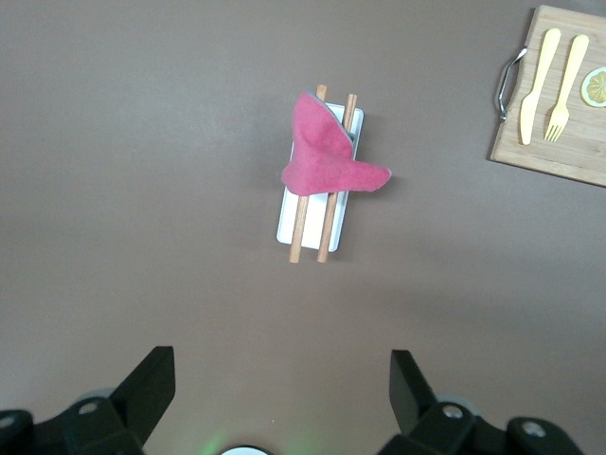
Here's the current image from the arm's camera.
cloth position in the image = <328, 156>
